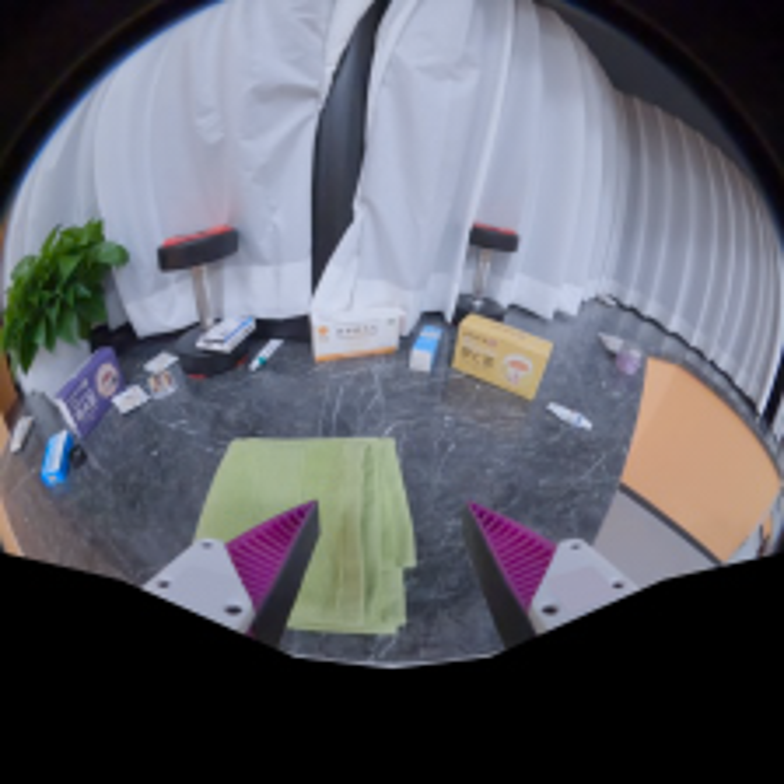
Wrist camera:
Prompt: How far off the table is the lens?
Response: 30.8 centimeters

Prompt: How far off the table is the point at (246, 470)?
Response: 3.3 centimeters

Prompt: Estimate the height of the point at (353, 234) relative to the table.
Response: 22.8 centimeters

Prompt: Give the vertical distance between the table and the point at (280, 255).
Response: 19.3 centimeters

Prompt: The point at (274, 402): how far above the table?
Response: 0.0 centimeters

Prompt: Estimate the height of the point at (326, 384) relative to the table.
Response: 0.0 centimeters

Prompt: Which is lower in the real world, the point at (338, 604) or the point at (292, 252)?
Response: The point at (338, 604)

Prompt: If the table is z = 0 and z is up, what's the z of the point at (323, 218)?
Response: 25.9 centimeters

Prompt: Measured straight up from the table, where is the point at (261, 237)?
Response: 23.2 centimeters

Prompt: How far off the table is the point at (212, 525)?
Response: 3.0 centimeters

